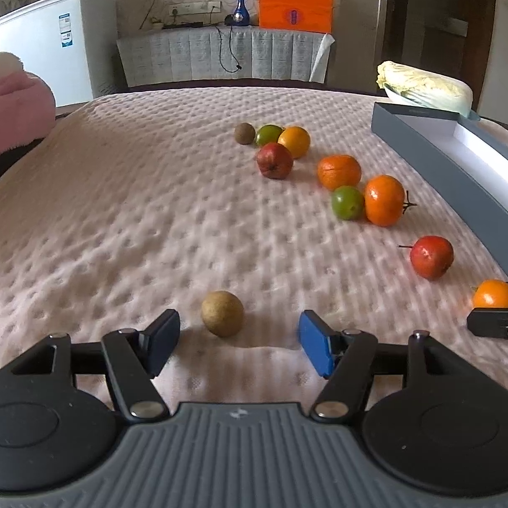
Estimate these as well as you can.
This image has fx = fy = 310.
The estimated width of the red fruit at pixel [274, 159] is 3.4 centimeters.
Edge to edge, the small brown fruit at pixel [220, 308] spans 2.2 centimeters.
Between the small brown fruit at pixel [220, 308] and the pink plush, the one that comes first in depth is the small brown fruit.
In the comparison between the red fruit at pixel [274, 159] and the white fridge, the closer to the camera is the red fruit.
